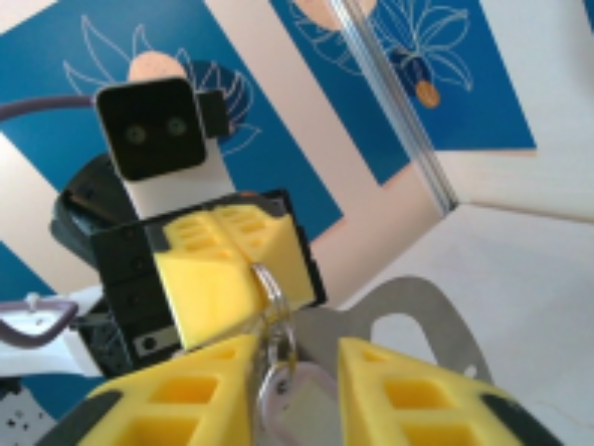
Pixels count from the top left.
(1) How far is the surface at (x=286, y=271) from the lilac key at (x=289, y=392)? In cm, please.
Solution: Estimated: 3.6 cm.
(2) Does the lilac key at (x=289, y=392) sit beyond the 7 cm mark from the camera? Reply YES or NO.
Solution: YES
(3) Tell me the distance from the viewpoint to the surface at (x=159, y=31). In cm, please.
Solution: About 64.3 cm from the camera.
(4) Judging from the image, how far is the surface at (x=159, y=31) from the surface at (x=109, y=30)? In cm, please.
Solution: The distance is about 8.2 cm.
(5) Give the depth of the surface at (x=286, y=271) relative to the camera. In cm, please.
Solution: That's 11.7 cm.
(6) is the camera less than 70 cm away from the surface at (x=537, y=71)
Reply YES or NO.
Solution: YES
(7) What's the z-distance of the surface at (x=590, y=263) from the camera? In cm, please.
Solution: Somewhere near 51.2 cm.
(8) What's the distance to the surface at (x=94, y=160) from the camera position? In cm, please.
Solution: About 23.8 cm.
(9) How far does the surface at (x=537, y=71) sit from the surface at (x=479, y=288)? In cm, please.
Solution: Estimated: 33.3 cm.
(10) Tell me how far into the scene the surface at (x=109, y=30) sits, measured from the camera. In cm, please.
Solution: Close to 61.9 cm.
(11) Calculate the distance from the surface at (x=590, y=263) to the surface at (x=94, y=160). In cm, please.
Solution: They're about 62.4 cm apart.
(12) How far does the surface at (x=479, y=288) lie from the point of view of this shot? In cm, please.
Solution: 59.3 cm or so.
